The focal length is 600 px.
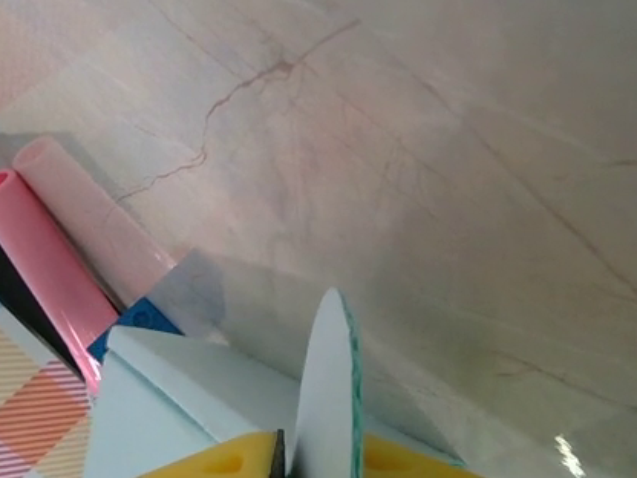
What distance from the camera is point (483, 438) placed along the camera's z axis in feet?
0.333

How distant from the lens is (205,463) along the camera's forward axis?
0.256ft

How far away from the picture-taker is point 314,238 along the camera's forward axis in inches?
3.58

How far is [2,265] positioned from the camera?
0.311 meters

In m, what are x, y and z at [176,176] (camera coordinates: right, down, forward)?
(-0.027, -0.012, 0.115)

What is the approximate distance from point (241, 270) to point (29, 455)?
2.333ft

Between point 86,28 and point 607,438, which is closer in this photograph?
point 607,438

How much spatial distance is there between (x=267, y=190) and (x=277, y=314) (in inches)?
1.91

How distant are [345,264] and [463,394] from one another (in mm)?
28

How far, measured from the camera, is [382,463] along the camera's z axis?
0.260 ft

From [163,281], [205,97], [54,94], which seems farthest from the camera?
[163,281]

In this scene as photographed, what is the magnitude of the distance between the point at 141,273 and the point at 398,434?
12.2cm

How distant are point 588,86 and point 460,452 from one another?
88mm

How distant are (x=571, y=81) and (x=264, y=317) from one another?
0.108 meters

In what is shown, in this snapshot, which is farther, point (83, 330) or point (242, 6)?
point (83, 330)

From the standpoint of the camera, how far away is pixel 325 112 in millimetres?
66

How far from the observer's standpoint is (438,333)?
8.5cm

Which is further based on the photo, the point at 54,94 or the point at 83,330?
the point at 83,330

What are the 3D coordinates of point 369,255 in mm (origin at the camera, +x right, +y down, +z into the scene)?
(7, 2, 83)

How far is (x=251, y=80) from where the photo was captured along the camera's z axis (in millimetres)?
72

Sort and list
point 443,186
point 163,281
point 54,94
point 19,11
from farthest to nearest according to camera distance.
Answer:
point 163,281 > point 54,94 > point 19,11 > point 443,186

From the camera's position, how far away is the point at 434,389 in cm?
10.1

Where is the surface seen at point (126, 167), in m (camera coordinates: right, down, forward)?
(-0.044, -0.016, 0.135)
